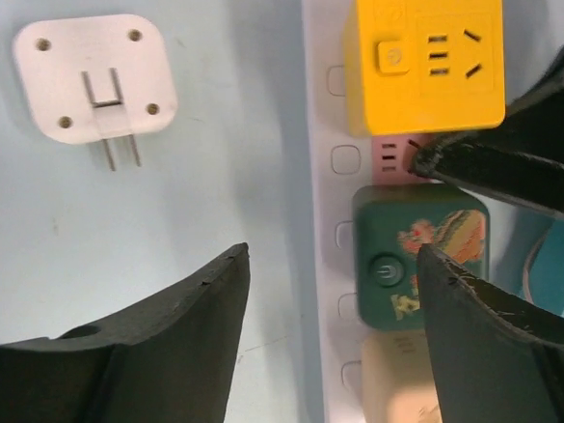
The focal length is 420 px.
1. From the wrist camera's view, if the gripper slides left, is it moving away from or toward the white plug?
toward
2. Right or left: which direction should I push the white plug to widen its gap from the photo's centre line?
left
